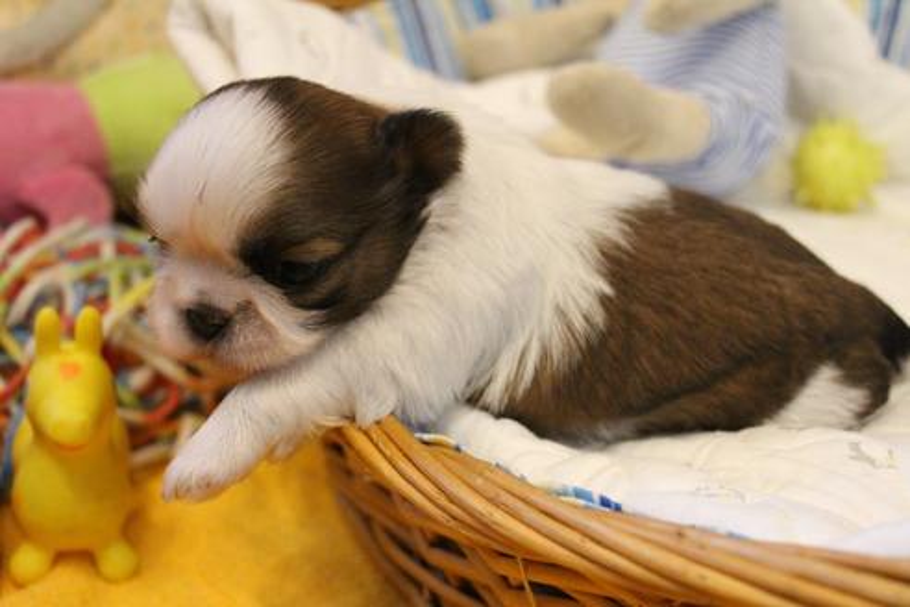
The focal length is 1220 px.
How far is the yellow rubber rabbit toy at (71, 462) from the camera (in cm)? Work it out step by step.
Opposite edges: (92, 306), (103, 577)
Actual span ≈ 5.9 cm
Span in the image = √((103 - 92)² + (577 - 306)²) = 271 px
Depth = focal length · actual span / span in the image = 1220 · 5.9 / 271 = 26.6 cm
